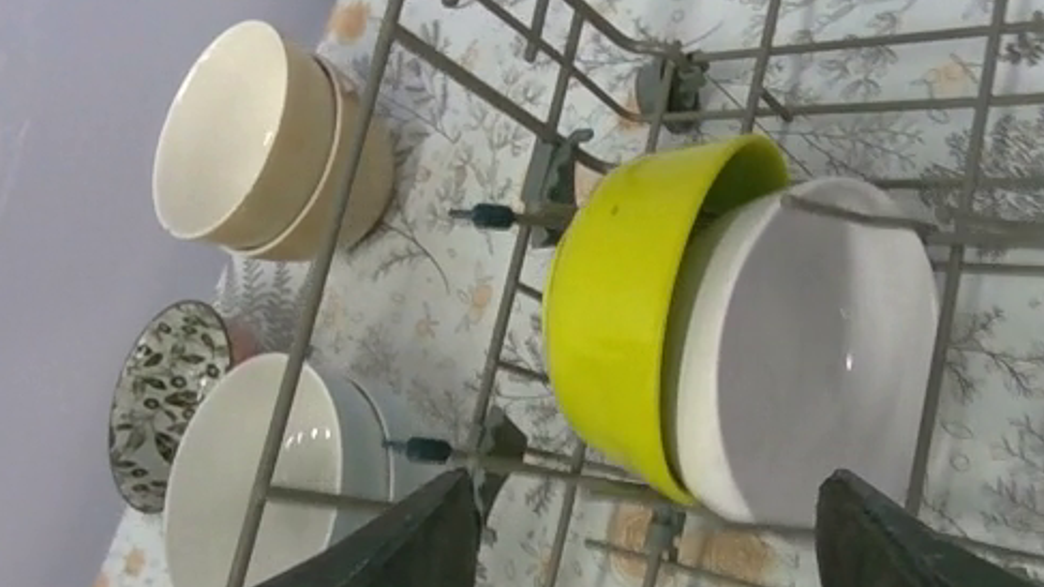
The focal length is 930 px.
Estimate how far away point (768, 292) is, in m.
0.245
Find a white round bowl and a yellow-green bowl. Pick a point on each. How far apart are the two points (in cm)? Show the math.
White round bowl: pixel (251, 114), depth: about 46.4 cm
Yellow-green bowl: pixel (605, 303), depth: about 24.8 cm
Gap across the image: about 21.9 cm
Depth gap = 46.4 - 24.8 = 21.6 cm
Straight-line distance = sqrt(gap across the image^2 + depth gap^2) = sqrt(21.9^2 + 21.6^2) = 30.8 cm
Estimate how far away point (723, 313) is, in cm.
23.5
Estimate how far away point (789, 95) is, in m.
0.389
